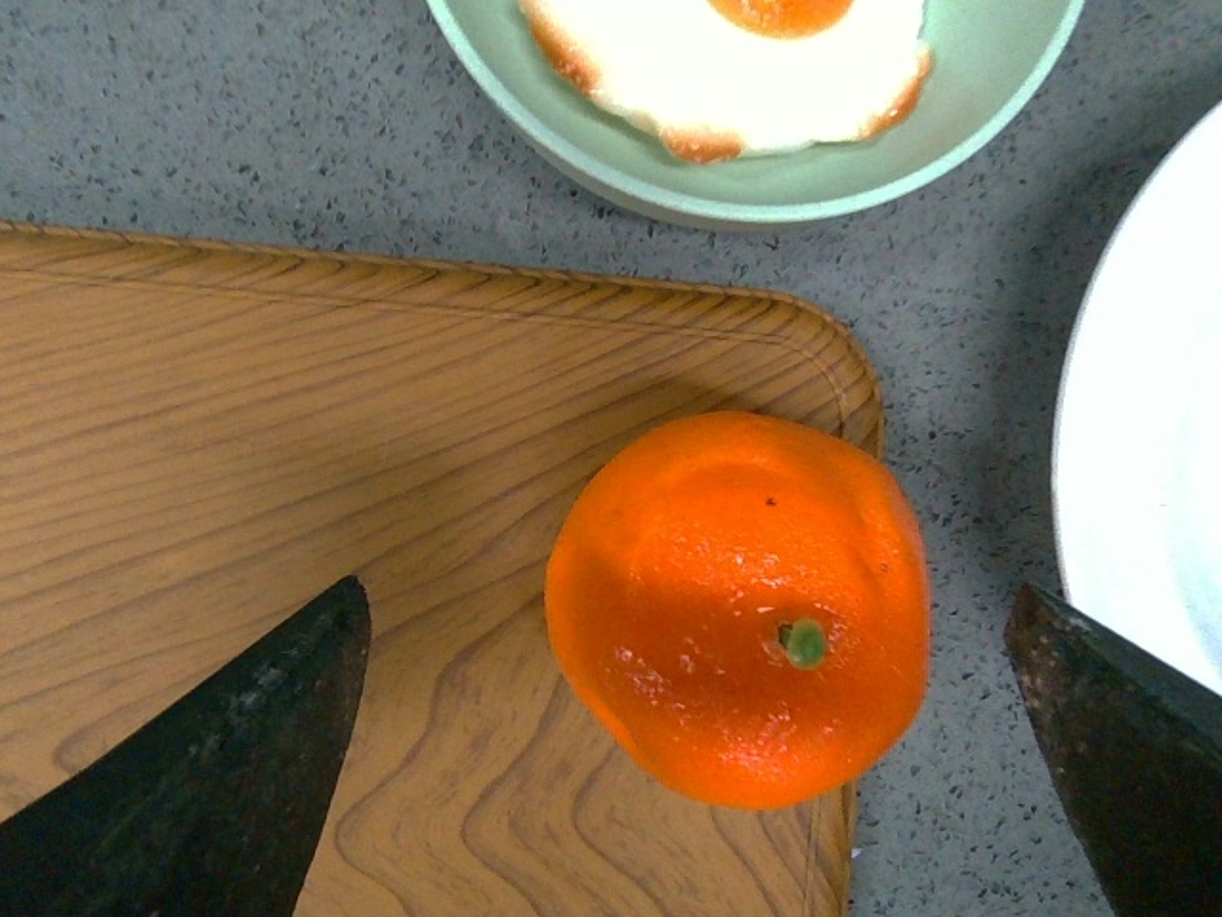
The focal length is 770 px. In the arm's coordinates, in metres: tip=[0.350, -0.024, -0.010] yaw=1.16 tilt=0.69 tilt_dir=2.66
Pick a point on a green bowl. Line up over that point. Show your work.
Green bowl: at (978, 48)
Spot straight below the gripper: (662, 605)
Offset right in the image ≈ 0.072 m
Offset up in the image ≈ 0.121 m
Image right, in the arm's axes = (cos(yaw), sin(yaw)) = (cos(1.16), sin(1.16)) = (0.399, 0.917)
Image up, in the arm's axes = (-sin(yaw), cos(yaw)) = (-0.917, 0.399)
Move = offset right * image right + offset up * image up = 0.072 * (0.399, 0.917) + 0.121 * (-0.917, 0.399) = (-0.082, 0.114) m
Target = tip + move = (0.350, -0.024) + (-0.082, 0.114) = (0.268, 0.090) m
Length of the move = sqrt((-0.082)^2 + 0.114^2) = 0.140 m
Lined up to begin with (within 0.02 m)? 0.140 >= 0.02, so no
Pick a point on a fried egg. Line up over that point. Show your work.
Fried egg: at (728, 77)
Spot straight below the gripper: (662, 605)
Offset right in the image ≈ 0.018 m
Offset up in the image ≈ 0.118 m
Image right, in the arm's axes = (cos(yaw), sin(yaw)) = (cos(1.16), sin(1.16)) = (0.399, 0.917)
Image up, in the arm's axes = (-sin(yaw), cos(yaw)) = (-0.917, 0.399)
Move = offset right * image right + offset up * image up = 0.018 * (0.399, 0.917) + 0.118 * (-0.917, 0.399) = (-0.101, 0.064) m
Target = tip + move = (0.350, -0.024) + (-0.101, 0.064) = (0.249, 0.040) m
Length of the move = sqrt((-0.101)^2 + 0.064^2) = 0.120 m
Lined up to begin with (within 0.02 m)? 0.120 >= 0.02, so no
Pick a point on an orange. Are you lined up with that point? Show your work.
Orange: at (736, 593)
Spot straight below the gripper: (662, 605)
Offset right in the image ≈ 0.012 m
Offset up in the image ≈ 0.002 m
Image right, in the arm's axes = (cos(yaw), sin(yaw)) = (cos(1.16), sin(1.16)) = (0.399, 0.917)
Image up, in the arm's axes = (-sin(yaw), cos(yaw)) = (-0.917, 0.399)
Move = offset right * image right + offset up * image up = 0.012 * (0.399, 0.917) + 0.002 * (-0.917, 0.399) = (0.003, 0.012) m
Target = tip + move = (0.350, -0.024) + (0.003, 0.012) = (0.353, -0.012) m
Length of the move = sqrt(0.003^2 + 0.012^2) = 0.012 m
Lined up (within 0.02 m)? 0.012 < 0.02, so yes
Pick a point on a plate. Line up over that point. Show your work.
Plate: at (1138, 415)
Spot straight below the gripper: (662, 605)
Offset right in the image ≈ 0.117 m
Offset up in the image ≈ 0.044 m
Image right, in the arm's axes = (cos(yaw), sin(yaw)) = (cos(1.16), sin(1.16)) = (0.399, 0.917)
Image up, in the arm's axes = (-sin(yaw), cos(yaw)) = (-0.917, 0.399)
Move = offset right * image right + offset up * image up = 0.117 * (0.399, 0.917) + 0.044 * (-0.917, 0.399) = (0.006, 0.125) m
Target = tip + move = (0.350, -0.024) + (0.006, 0.125) = (0.356, 0.101) m
Length of the move = sqrt(0.006^2 + 0.125^2) = 0.125 m
Lined up to begin with (within 0.02 m)? 0.125 >= 0.02, so no
